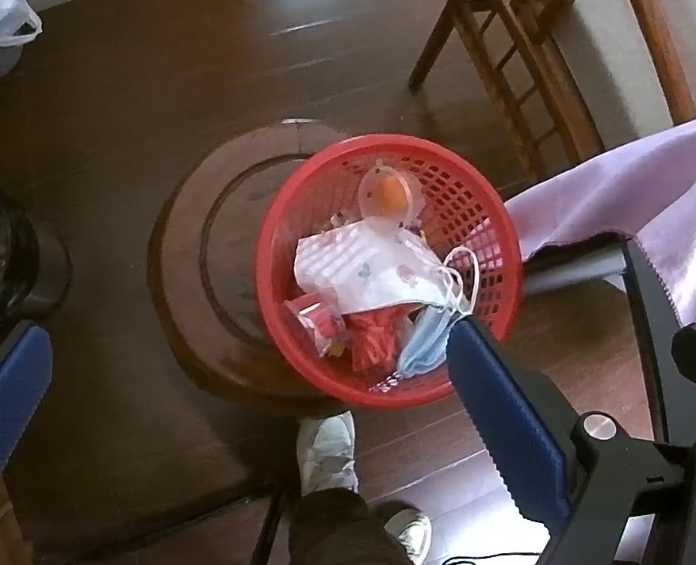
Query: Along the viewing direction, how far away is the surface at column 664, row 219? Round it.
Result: It's 23 cm away.
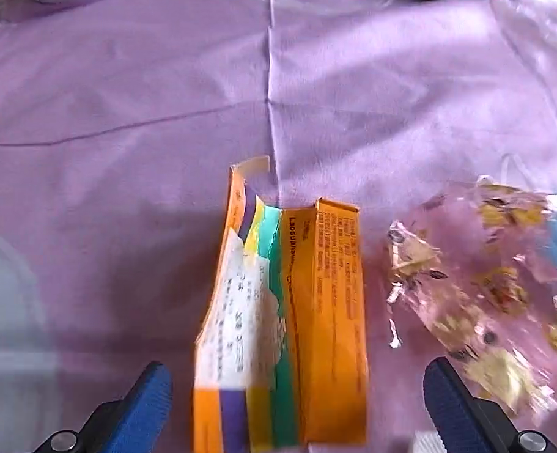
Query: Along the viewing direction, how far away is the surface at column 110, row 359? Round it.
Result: It's 14 cm away.
